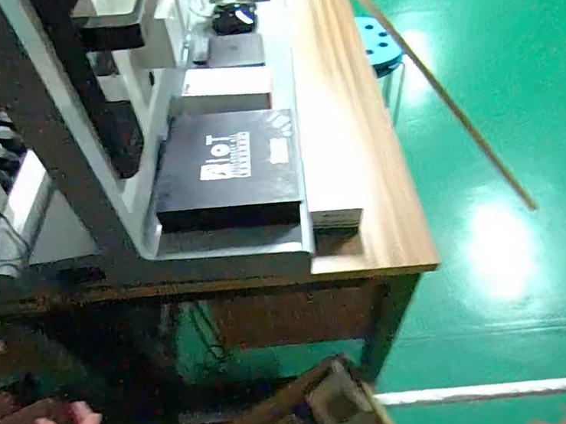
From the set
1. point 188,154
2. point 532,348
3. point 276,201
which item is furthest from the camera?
point 532,348

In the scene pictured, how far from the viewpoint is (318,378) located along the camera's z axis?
1092 mm

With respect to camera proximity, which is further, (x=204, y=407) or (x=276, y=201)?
(x=204, y=407)

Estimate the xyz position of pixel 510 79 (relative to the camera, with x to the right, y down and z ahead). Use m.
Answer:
(1.009, -0.586, 1.888)

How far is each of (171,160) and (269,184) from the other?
176 mm

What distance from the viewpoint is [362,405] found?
1.050 metres

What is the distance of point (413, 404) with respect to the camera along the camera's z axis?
1286mm

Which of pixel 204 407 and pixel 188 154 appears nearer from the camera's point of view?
pixel 188 154

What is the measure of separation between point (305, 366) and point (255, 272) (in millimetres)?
549

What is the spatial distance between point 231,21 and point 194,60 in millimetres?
184

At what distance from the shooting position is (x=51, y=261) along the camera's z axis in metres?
0.601

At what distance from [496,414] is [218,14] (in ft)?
4.313

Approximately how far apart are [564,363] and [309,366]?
958mm

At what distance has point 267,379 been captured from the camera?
1101 millimetres

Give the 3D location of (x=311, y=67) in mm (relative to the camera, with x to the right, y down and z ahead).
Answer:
(103, -523, 1551)

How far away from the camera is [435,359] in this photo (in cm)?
159.7

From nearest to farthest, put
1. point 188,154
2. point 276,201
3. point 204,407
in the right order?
1. point 276,201
2. point 188,154
3. point 204,407

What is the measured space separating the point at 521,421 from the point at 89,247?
1215 mm

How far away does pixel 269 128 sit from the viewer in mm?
691

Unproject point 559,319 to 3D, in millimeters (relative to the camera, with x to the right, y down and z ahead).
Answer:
(944, 367, 1445)

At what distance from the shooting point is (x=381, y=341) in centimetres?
106.9

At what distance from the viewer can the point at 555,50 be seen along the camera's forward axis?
1720 millimetres

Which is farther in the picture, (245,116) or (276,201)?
(245,116)
